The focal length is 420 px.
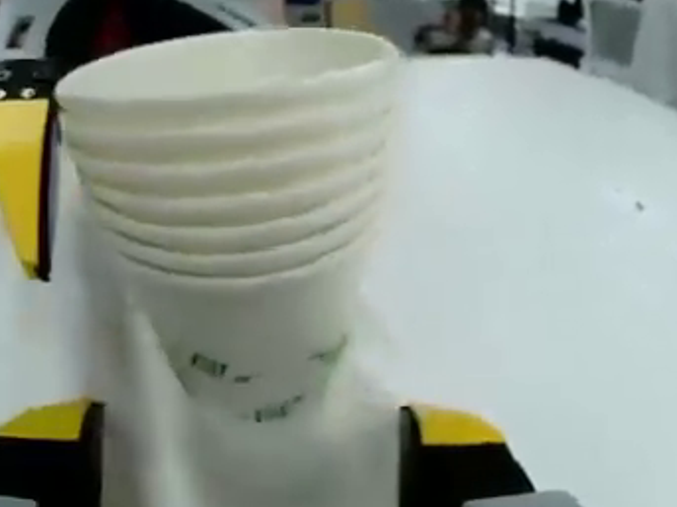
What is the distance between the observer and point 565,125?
42.7 centimetres

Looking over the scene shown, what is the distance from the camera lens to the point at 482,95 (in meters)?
0.502

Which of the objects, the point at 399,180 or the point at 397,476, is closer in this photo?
the point at 397,476

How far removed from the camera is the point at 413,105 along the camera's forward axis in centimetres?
44.1

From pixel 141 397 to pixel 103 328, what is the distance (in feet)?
0.144

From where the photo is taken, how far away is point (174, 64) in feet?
0.305

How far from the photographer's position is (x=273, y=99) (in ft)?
0.187

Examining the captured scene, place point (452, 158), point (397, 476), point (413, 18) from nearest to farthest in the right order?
point (397, 476)
point (452, 158)
point (413, 18)

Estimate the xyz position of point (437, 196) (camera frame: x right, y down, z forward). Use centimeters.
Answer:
(6.5, -3.6, 26.7)

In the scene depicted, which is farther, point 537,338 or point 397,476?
point 537,338

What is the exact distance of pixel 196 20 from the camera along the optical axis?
0.481 feet

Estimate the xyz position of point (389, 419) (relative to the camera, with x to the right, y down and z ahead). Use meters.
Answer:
(0.020, 0.057, 0.137)

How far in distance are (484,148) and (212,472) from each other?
1.061 ft

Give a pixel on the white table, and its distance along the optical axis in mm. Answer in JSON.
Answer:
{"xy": [581, 257], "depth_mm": 217}

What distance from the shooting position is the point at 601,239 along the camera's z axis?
23.4 cm

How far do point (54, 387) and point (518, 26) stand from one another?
217.70 inches

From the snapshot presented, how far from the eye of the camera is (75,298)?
0.565ft

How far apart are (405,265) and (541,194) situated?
14.4 cm
